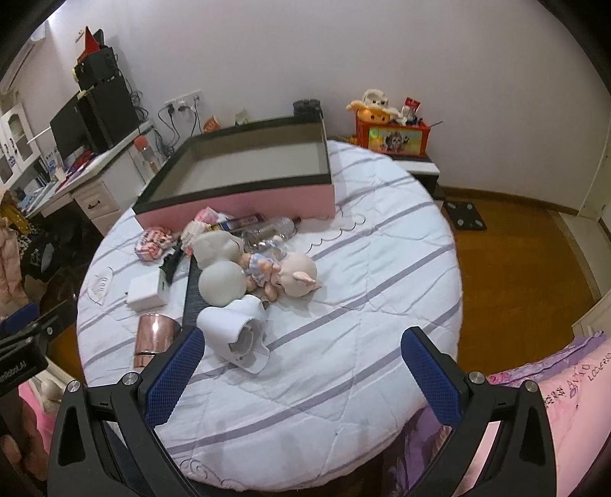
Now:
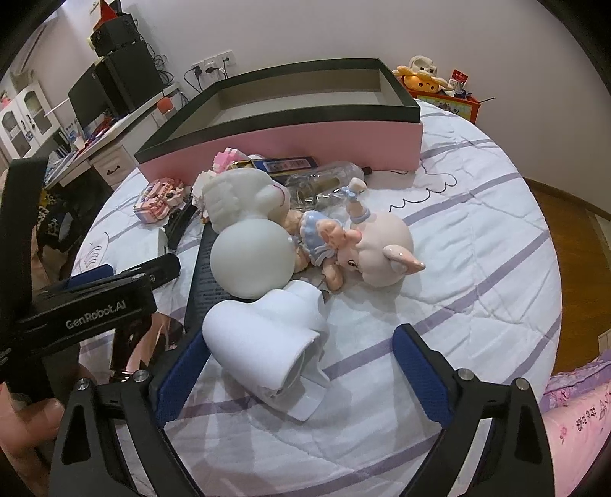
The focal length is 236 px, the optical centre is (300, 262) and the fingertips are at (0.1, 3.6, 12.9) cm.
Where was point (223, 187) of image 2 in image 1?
[204, 243]
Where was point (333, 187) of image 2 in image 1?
[271, 236]
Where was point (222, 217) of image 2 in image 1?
[204, 261]
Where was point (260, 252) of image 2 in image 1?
[226, 280]
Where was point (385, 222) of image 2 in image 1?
[295, 258]
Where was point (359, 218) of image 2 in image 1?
[280, 257]
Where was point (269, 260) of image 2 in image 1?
[231, 284]
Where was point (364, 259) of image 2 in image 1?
[283, 281]
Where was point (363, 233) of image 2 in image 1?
[282, 266]
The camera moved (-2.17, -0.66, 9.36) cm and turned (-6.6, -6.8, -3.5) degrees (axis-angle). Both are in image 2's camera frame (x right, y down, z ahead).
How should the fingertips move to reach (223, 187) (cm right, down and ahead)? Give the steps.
Match in image 1: (204, 243)
Lens distortion: too large to triangulate
Depth by eye ≈ 11.2 cm
Right of the camera ≈ -4.0 cm
Down from the camera ≈ -3.8 cm
Offset = (right, down, depth) − fingertips = (-4.0, -3.8, 11.2) − (0.1, 3.6, 12.9) = (-4.1, -7.4, -1.7) cm
Between the fingers? no
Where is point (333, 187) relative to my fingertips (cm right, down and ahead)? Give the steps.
Match in image 1: (271, 236)
Lens distortion: small
Corrected for the turn = (271, 236) rotated by (6.6, 6.8, 3.5) degrees = (301, 207)
Disparity in x = 301 − 333 = -32 px
Pixels from centre = 301 − 300 = 1 px
Depth = (focal length × move right − pixels from centre × move ahead) ÷ disparity = (236 × (-2.17) − 1 × 9.36) ÷ (-32) = (-512.12 − 9.36) ÷ (-32) = -521.48 ÷ (-32) = 16.3 cm
Right of the camera ≈ 2.4 cm
Down from the camera ≈ -5.4 cm
Offset = (right, down, depth) − fingertips = (2.4, -5.4, 16.3) − (0.1, 3.6, 12.9) = (2.3, -9.0, 3.4) cm
Between the fingers? no
